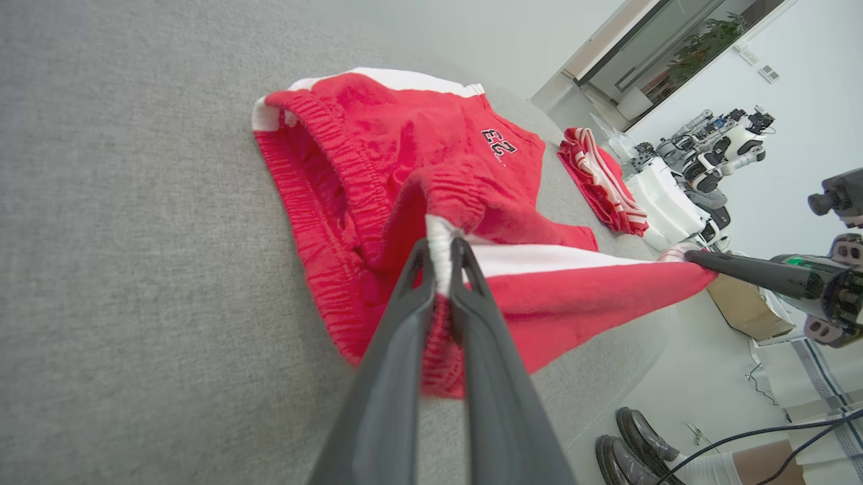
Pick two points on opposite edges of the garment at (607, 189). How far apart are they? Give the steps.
Actual size ≈ 18.2 cm
Opposite edges: (567, 128), (636, 234)
Size in pixels = sqrt((636 - 567)^2 + (234 - 128)^2) = 126 px
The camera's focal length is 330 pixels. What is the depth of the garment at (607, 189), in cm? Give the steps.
Distance = focal length * actual size / size in pixels = 330 * 18.2 / 126 = 47.7 cm
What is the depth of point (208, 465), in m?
0.103
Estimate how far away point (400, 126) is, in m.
0.198
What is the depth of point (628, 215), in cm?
44.2
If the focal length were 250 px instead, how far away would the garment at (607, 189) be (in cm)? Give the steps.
Distance = focal length * actual size / size in pixels = 250 * 18.2 / 126 = 36.1 cm
